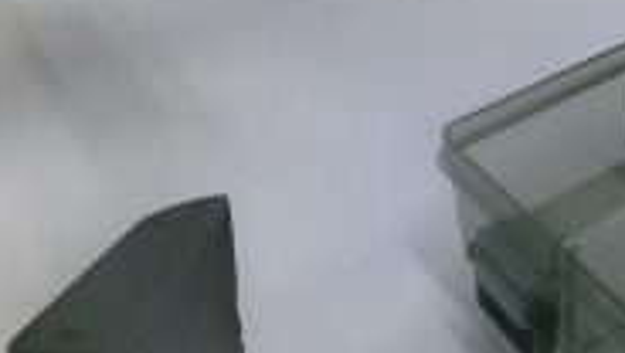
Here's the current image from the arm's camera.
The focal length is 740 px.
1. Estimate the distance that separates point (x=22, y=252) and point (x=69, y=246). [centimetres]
1.6 cm
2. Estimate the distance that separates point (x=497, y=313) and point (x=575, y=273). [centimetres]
3.9 cm
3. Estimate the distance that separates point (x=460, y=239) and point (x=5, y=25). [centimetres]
27.2 cm
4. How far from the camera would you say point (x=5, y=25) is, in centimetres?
38.4 cm
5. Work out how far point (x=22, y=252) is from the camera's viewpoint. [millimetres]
252 mm
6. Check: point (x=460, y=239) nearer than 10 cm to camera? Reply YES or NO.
NO
